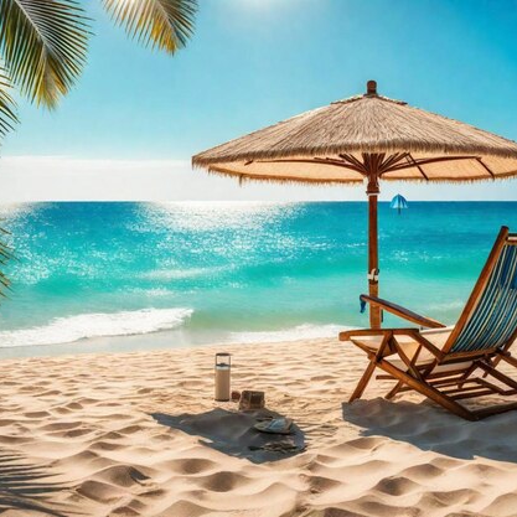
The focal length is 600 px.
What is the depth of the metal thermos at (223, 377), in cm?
371.1
